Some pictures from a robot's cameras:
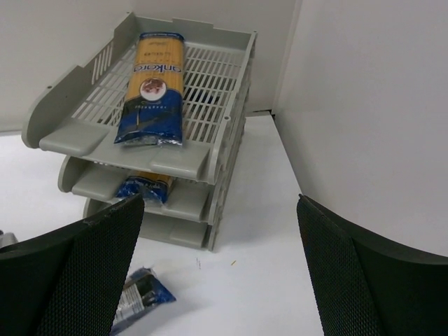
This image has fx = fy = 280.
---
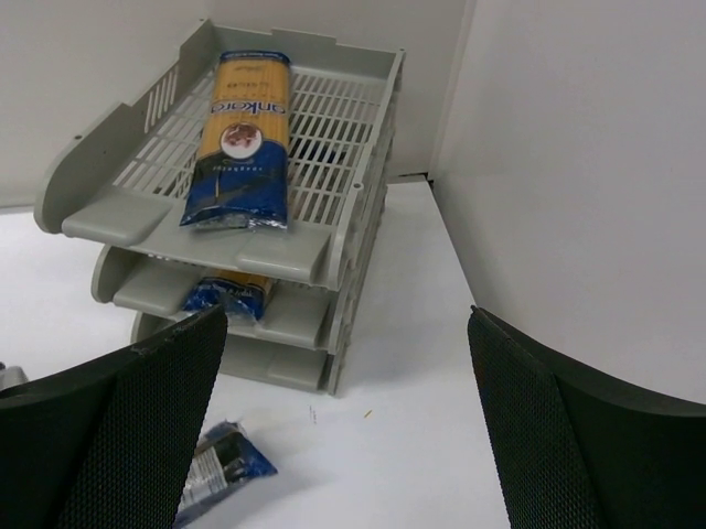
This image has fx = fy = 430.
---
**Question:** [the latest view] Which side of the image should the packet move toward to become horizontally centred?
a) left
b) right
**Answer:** b

